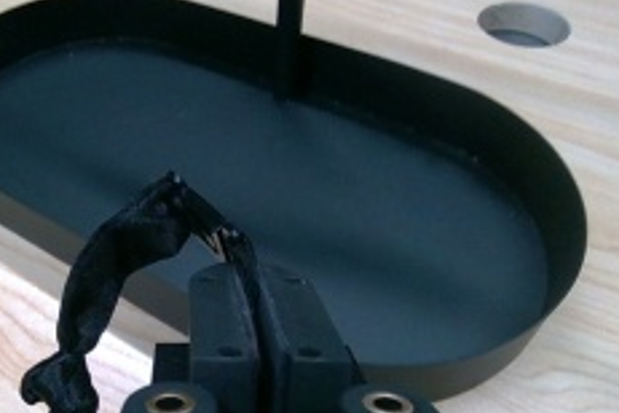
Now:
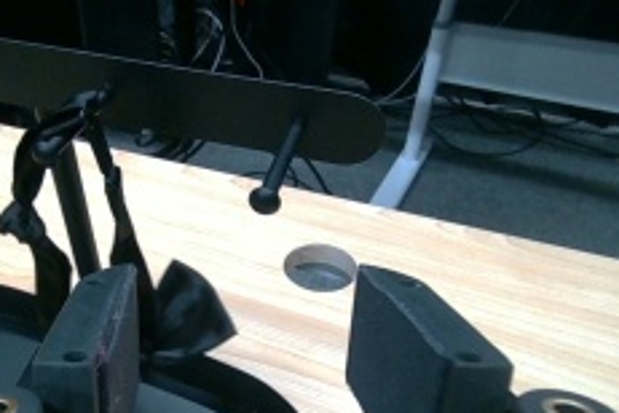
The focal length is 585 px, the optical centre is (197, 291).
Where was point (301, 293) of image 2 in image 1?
[500, 47]
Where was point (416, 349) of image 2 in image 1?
on the gripper
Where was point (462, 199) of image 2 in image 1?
hidden
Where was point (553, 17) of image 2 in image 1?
out of view
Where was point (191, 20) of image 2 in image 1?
out of view
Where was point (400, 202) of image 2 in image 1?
hidden
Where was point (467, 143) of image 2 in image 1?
hidden
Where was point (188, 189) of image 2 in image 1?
out of view
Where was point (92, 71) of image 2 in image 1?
out of view
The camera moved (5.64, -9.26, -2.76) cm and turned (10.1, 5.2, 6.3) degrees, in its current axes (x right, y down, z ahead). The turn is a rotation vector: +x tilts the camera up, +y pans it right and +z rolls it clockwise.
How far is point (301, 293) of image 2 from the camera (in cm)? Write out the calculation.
In image 1: (500, 47)
Lens distortion: small
With the camera's turn undone = (500, 47) rotated by (-10.1, -5.2, -6.3) degrees = (400, 142)
Shift in y = 142 − 293 = -151 px
Pixels from centre = 142 − 291 = -149 px
Depth = (focal length × move down − pixels from centre × move ahead) ÷ shift = (585 × (-9.26) − (-149) × (-2.76)) ÷ (-151) = (-5417.1 − 411.24) ÷ (-151) = -5828.34 ÷ (-151) = 38.6 cm
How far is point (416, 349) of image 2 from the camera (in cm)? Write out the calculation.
In image 1: it moves with the camera, so can't triangulate
Depth ≈ 7.9 cm
